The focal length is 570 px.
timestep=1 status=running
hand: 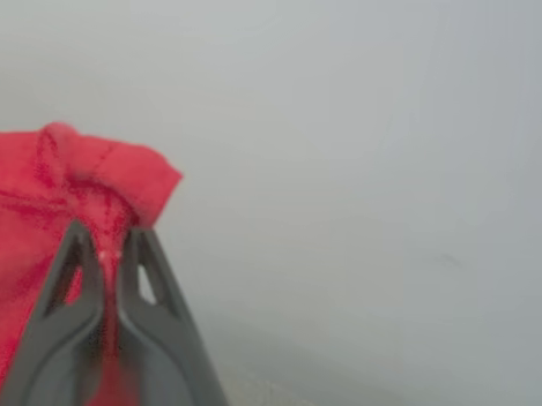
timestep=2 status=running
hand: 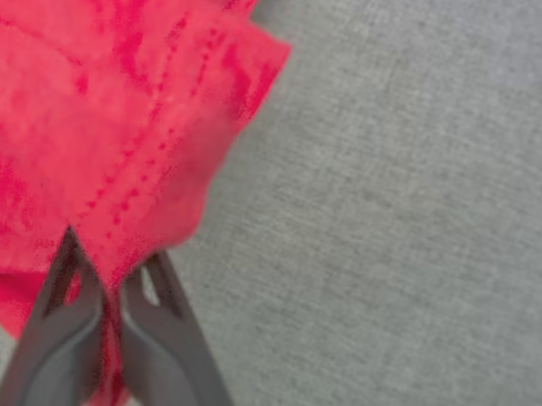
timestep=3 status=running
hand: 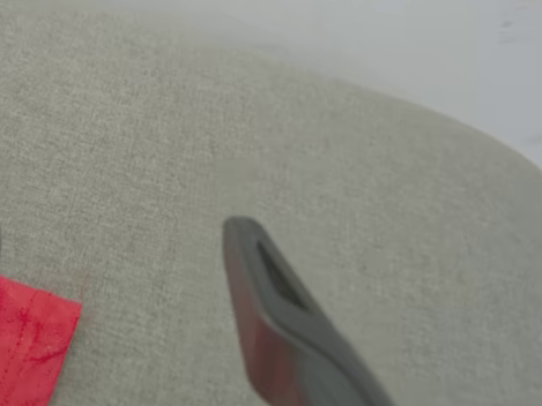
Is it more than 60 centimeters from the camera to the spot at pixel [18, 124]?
no
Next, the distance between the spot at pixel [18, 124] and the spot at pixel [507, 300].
25.6 centimeters
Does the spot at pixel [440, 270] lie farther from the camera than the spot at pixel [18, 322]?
yes
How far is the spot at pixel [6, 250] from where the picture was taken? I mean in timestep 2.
14.1 centimeters
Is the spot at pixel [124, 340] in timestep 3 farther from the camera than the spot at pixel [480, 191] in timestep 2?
yes
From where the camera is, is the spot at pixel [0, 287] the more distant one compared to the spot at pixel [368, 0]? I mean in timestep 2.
no
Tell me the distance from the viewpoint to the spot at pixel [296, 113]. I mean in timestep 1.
51.1 centimeters
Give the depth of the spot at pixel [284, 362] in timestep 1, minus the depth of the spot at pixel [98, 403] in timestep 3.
46.1 centimeters
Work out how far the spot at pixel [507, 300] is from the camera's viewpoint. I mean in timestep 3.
32.1 centimeters
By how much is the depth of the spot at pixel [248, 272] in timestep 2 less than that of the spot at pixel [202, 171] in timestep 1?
39.7 centimeters
